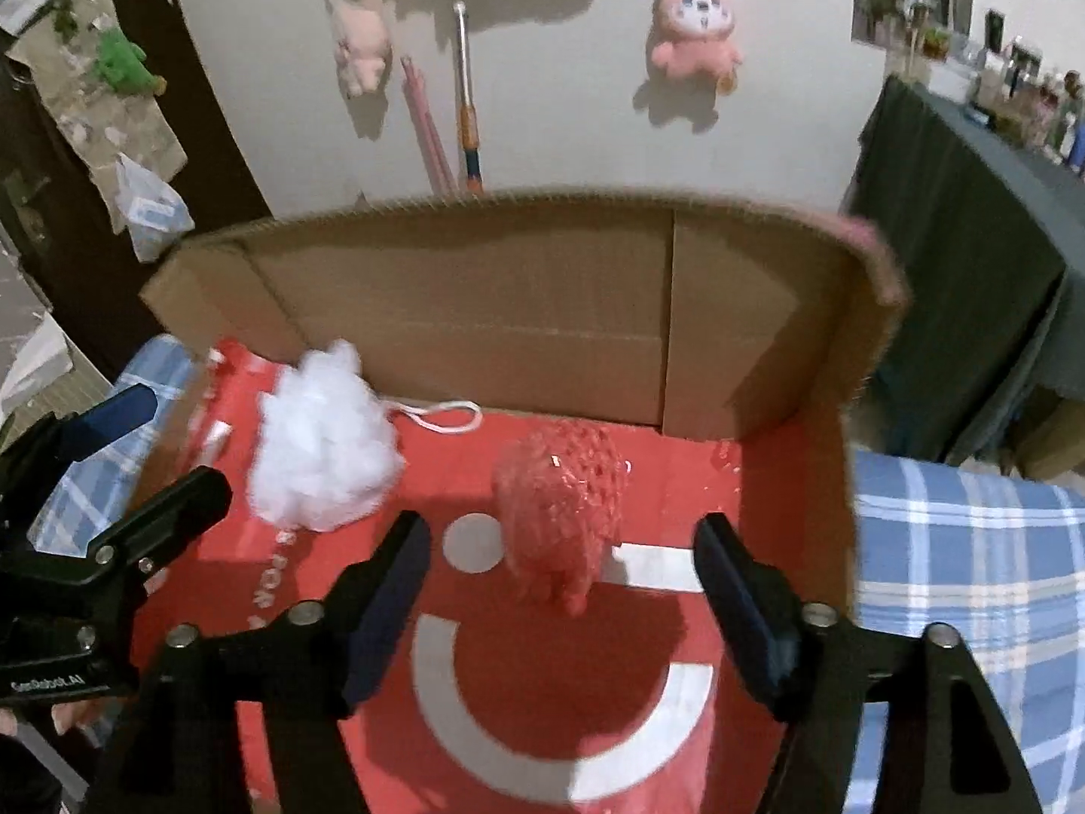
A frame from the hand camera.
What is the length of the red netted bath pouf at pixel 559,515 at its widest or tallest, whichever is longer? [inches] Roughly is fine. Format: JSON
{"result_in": 3}
